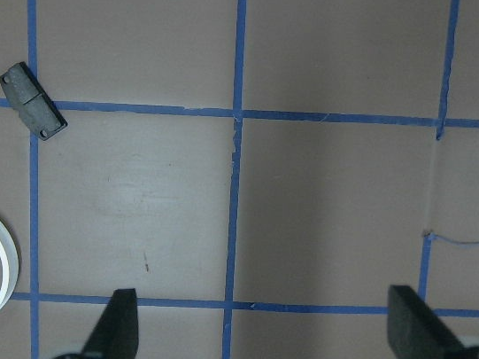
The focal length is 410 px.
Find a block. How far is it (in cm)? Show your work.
Pixel: (32, 100)
Edges: (7, 70), (54, 134)
Size in the image = sqrt((54 - 7)^2 + (134 - 70)^2) = 79 px
True size ≈ 8.9 cm
Depth = focal length * true size / size in the image = 410 * 8.9 / 79 = 46.2 cm
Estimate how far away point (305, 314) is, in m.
0.52
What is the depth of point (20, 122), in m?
0.48
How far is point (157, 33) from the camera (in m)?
0.47
